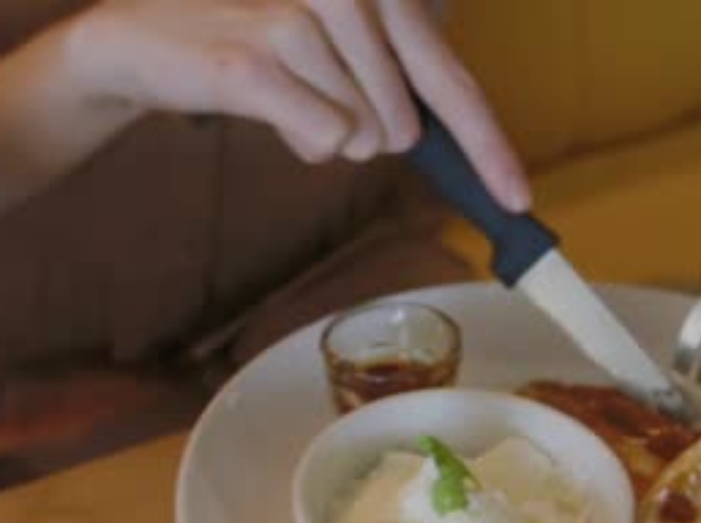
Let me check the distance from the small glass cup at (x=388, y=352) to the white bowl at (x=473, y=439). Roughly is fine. 59 mm
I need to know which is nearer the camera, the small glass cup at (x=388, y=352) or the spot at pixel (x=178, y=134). the small glass cup at (x=388, y=352)
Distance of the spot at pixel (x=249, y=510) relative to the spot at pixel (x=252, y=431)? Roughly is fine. 39 mm
